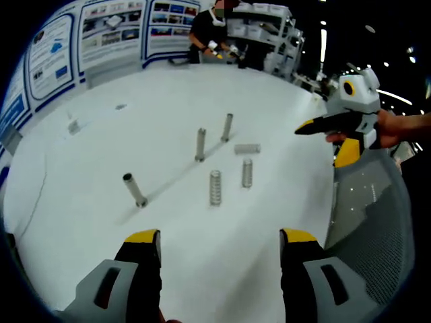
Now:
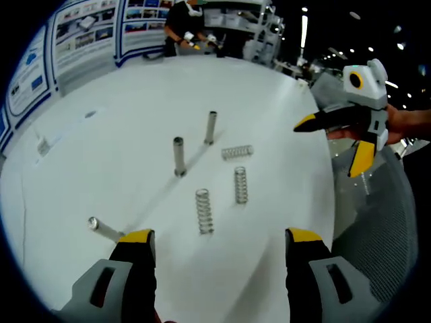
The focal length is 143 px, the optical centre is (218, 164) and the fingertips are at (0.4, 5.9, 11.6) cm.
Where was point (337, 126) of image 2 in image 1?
[334, 130]
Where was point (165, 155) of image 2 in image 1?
[187, 145]
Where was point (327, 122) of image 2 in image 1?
[324, 126]
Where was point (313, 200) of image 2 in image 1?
[310, 196]
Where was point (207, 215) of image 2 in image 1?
[217, 192]
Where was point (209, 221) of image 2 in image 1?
[218, 197]
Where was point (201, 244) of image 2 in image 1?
[209, 214]
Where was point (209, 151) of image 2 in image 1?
[224, 146]
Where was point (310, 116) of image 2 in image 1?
[310, 121]
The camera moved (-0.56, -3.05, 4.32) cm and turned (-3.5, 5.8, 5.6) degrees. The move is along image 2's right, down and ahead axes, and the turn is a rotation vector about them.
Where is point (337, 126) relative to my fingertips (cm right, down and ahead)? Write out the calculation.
Match in image 1: (334, 130)
Lens distortion: too large to triangulate
Estimated depth ≈ 17.1 cm
Right of the camera ≈ 19.9 cm
Down from the camera ≈ -6.5 cm
From the fingertips = (right, down, depth) - fingertips = (19.9, -6.5, 17.1) - (0.4, 5.9, 11.6) = (19.5, -12.4, 5.5) cm
Would closing now pinch that exact spot? no
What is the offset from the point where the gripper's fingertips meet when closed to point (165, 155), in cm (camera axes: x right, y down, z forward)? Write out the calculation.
Match in image 1: (187, 145)
Lens distortion: small
With the camera's turn undone = (187, 145) rotated by (3.5, -5.8, -5.6) degrees = (169, 139)
Disparity in y = 139 - 155 = -16 px
Pixels from centre = 139 - 164 = -25 px
Depth = (focal length * move down - pixels from centre * move ahead) / disparity = (143 * (-3.05) - (-25) * 4.32) / (-16) = (-436.15 - (-108)) / (-16) = -328.15 / (-16) = 20.5 cm
Right of the camera ≈ -7.9 cm
Down from the camera ≈ -1.5 cm
From the fingertips = (right, down, depth) - fingertips = (-7.9, -1.5, 20.5) - (0.4, 5.9, 11.6) = (-8.3, -7.4, 8.9) cm
Would closing now pinch that exact spot? no
